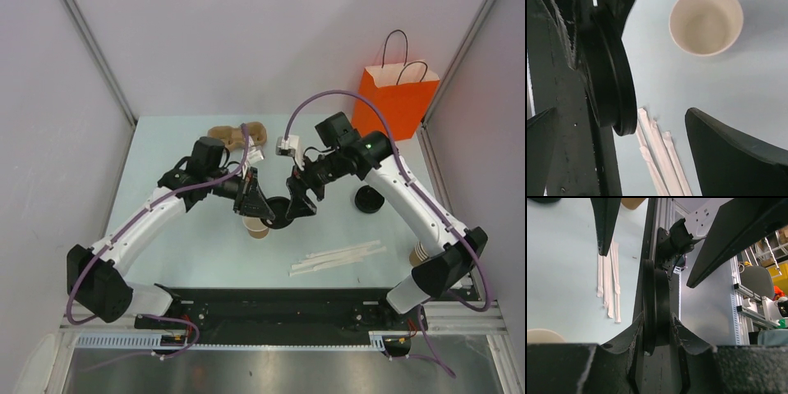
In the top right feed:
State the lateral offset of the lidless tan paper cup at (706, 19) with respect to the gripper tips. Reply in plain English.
In the left-right direction, the lidless tan paper cup at (706, 19) is displaced from the claw by 5.2 inches right.
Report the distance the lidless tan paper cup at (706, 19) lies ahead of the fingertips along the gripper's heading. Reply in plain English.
The remaining forward travel before the fingers are even with the lidless tan paper cup at (706, 19) is 9.3 inches.
